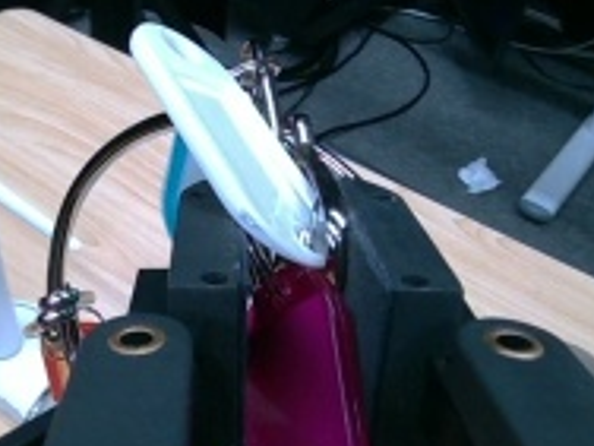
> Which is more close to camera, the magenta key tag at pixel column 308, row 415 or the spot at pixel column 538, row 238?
The magenta key tag at pixel column 308, row 415
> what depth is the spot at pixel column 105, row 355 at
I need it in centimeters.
Roughly 7 cm
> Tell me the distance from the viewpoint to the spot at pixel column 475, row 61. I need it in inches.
Roughly 74 in
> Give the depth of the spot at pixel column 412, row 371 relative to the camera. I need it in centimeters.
Roughly 8 cm
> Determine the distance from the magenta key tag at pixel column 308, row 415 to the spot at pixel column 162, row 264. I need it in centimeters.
Roughly 35 cm
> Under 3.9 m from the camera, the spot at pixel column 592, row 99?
Yes
